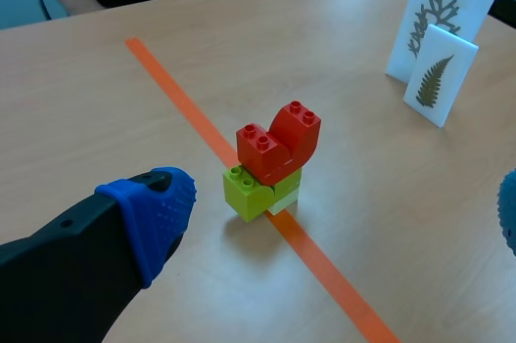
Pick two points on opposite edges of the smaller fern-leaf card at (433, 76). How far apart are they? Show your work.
Real span ≈ 5.8 cm
Endpoints: (423, 104), (440, 60)
Span in the image = √((440 - 423)² + (104 - 60)²) = 47 px
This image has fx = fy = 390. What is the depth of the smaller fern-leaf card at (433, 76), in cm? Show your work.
Depth = focal length × real span / span in the image = 390 × 5.8 / 47 = 48.1 cm
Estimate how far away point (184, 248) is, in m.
0.326
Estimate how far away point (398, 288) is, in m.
0.326
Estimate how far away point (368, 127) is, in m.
0.456
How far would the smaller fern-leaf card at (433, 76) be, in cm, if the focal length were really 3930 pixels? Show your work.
Depth = focal length × real span / span in the image = 3930 × 5.8 / 47 = 485.0 cm
